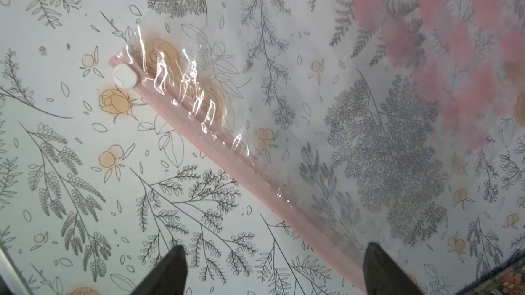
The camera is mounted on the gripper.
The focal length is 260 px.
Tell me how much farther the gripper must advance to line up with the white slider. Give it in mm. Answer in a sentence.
Along where the gripper points, the separation between its tips and the white slider is 98 mm.
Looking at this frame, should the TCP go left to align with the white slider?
Yes.
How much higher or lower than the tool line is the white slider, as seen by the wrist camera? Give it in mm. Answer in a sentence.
Seen from the wrist camera, the white slider sits off the gripper axis vertically, at 32 mm up.
